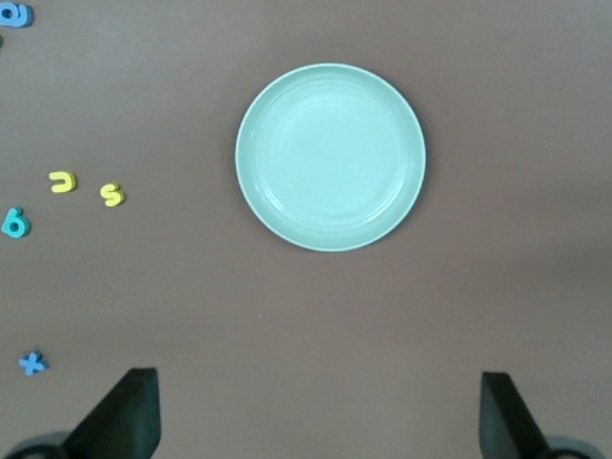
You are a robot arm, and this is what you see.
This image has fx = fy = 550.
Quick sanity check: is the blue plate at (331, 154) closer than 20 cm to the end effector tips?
no
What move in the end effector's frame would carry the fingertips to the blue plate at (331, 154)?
left: 1.7 cm, up: 4.3 cm, forward: 43.7 cm
